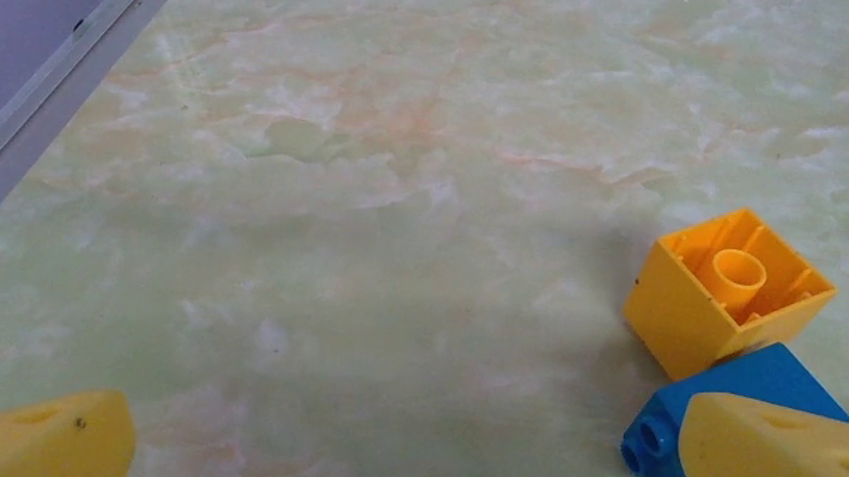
Measured from the camera, the blue brick at (661, 438) is 13.2 centimetres away.
The end effector points straight at the blue brick at (661, 438) after shifting 6.1 centimetres to the right and 3.9 centimetres down.
The forward offset of the orange brick at (731, 289) from the gripper's fingertips along the tool axis is 4.9 centimetres.
Aligning the TCP with the orange brick at (731, 289) requires a shift to the right.
